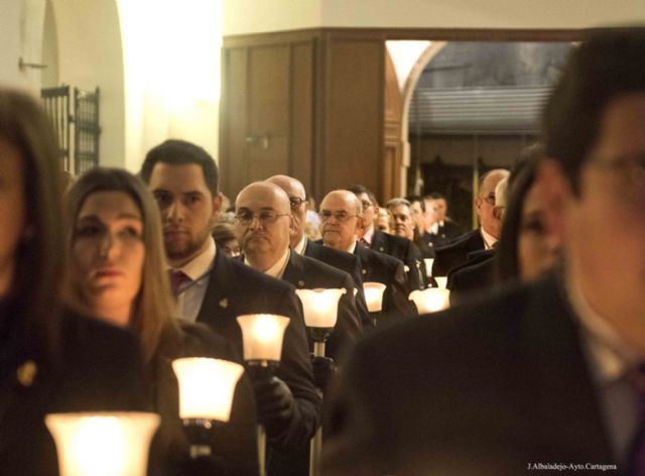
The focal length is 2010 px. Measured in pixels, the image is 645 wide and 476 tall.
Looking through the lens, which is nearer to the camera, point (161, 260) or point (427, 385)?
point (427, 385)

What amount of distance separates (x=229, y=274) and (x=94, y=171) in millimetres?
1394

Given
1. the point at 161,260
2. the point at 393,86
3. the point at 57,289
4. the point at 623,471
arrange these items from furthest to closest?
the point at 393,86 → the point at 161,260 → the point at 57,289 → the point at 623,471

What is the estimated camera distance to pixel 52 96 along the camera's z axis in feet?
68.2

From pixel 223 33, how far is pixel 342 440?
22.2 meters

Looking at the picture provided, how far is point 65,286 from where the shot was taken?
3.39 meters

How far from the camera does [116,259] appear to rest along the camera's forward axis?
5.19 m

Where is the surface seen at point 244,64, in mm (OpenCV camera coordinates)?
(-959, -2135, 24661)

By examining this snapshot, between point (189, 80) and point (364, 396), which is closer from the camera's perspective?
point (364, 396)

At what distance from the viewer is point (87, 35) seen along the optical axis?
22.1 m

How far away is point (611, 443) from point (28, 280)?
3.99 feet

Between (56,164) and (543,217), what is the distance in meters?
0.98

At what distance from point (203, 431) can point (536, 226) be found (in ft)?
3.11

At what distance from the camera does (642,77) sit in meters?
2.46

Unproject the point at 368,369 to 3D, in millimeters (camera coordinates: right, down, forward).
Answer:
(60, 173, 2637)

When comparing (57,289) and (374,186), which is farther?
(374,186)

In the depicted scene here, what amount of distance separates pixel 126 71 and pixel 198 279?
16.1 m

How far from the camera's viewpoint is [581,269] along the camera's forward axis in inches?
95.0

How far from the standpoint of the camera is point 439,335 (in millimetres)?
2625

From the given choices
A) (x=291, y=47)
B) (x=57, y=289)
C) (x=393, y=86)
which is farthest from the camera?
(x=393, y=86)

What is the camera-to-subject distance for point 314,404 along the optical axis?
6922 millimetres

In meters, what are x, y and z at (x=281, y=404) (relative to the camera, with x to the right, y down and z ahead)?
(-0.11, 0.47, 5.62)

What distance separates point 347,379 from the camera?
2653 millimetres
